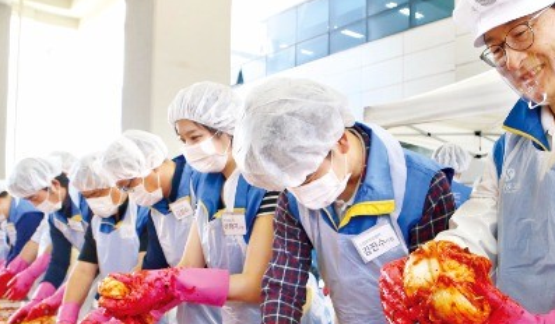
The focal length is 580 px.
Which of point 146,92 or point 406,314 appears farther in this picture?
point 146,92

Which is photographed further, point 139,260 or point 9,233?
point 9,233

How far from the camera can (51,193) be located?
4640mm

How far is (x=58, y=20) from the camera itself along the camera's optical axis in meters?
11.8

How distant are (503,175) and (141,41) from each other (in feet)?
12.2

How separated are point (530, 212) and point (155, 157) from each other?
211cm

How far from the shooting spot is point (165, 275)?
7.14 feet

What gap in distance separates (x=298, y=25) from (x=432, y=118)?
7.82 m

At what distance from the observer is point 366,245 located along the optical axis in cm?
169

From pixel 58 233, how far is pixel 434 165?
325 centimetres

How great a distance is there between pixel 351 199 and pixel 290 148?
0.26 metres

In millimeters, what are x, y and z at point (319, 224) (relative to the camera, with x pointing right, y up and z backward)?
(133, -196, -1808)

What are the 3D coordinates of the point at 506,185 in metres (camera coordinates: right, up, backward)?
(0.58, -0.06, -1.42)

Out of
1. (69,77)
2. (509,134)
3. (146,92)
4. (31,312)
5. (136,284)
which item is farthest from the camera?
(69,77)

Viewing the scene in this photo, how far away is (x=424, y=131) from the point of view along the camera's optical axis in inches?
234

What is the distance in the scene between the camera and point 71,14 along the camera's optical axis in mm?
11615

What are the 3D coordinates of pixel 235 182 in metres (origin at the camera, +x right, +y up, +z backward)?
(-0.17, -0.08, -2.37)

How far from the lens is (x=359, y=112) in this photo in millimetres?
10314

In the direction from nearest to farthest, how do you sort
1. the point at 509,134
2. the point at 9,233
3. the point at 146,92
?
the point at 509,134
the point at 146,92
the point at 9,233

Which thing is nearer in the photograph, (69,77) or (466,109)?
(466,109)

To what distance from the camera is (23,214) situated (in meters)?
5.25

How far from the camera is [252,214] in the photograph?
2258 millimetres

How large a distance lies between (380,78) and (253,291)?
25.7 feet
